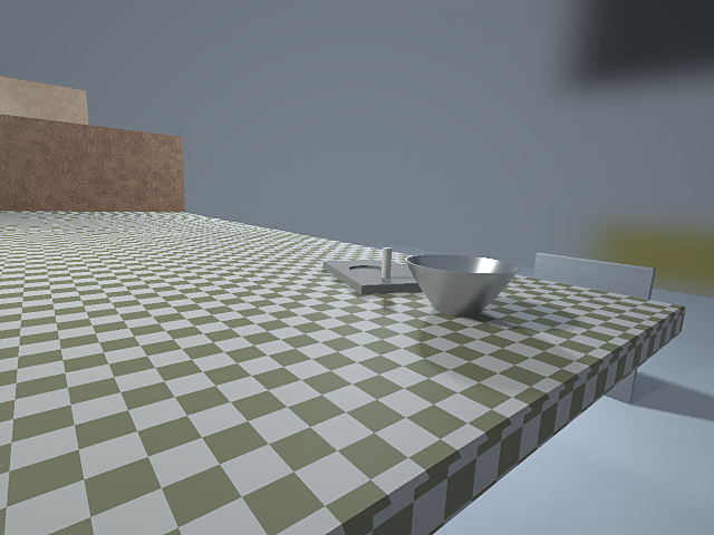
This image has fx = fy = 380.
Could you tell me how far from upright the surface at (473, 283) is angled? 30 deg.
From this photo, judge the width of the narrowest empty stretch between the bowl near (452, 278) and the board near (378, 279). 3.3 cm.
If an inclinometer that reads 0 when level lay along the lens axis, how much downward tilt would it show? 10 deg.
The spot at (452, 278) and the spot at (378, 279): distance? 12.7 cm.
